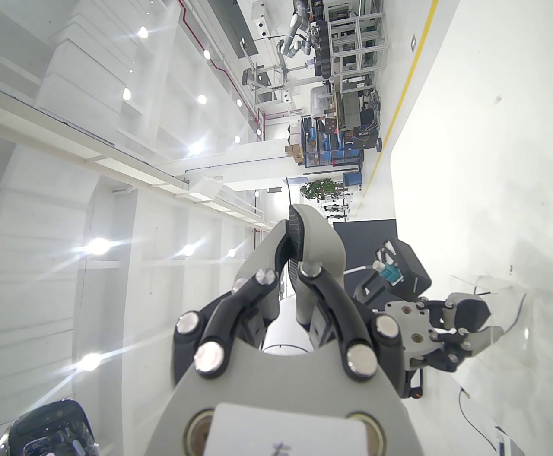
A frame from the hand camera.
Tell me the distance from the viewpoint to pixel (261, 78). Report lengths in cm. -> 513.6cm.
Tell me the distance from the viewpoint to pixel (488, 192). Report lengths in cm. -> 27.1cm.
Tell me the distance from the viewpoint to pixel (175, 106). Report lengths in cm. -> 370.8cm.
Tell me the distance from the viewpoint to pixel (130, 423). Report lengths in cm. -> 263.5cm.
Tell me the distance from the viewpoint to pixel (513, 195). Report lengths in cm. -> 22.9cm.
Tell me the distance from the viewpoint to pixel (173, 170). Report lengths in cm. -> 387.7cm.
